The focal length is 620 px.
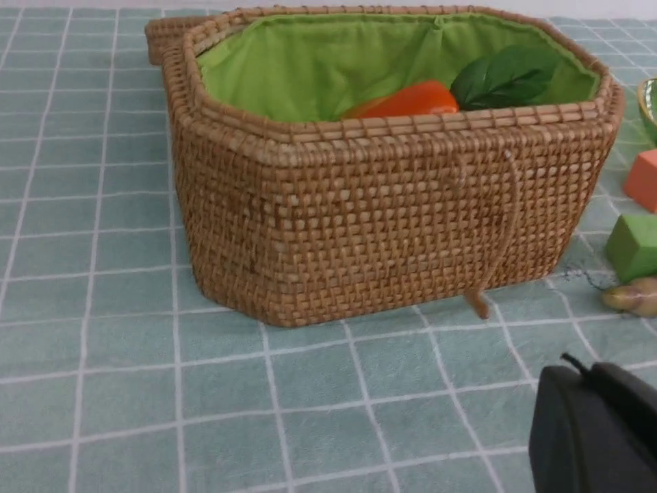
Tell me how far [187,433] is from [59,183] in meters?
0.226

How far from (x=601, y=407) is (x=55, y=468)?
0.261m

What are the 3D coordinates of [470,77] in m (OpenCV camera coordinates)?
(0.086, -0.103, 0.376)

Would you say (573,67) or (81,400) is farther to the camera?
(573,67)

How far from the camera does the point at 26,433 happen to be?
0.966 ft

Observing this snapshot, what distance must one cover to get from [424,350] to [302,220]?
0.108 meters

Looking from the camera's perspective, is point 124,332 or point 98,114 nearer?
point 124,332

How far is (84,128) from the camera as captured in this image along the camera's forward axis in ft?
1.612

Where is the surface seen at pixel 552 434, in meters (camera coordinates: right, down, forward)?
(0.037, 0.031, 0.102)

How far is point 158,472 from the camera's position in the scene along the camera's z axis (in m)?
0.285

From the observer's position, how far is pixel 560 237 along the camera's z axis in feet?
1.280

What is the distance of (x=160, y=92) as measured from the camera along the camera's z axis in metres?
0.544

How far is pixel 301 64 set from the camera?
0.415m

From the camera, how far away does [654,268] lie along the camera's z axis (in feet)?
1.323

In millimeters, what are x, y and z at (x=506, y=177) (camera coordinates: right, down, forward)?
(97, -38, 338)

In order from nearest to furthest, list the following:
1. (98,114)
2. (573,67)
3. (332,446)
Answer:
(332,446) < (573,67) < (98,114)

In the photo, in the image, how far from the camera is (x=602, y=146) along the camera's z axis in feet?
1.121

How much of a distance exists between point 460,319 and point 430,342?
28 millimetres

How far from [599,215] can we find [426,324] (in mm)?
188

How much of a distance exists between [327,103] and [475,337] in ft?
0.633

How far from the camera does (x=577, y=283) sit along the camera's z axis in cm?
41.0

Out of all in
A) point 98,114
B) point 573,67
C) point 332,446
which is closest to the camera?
point 332,446

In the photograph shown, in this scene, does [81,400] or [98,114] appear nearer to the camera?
[81,400]
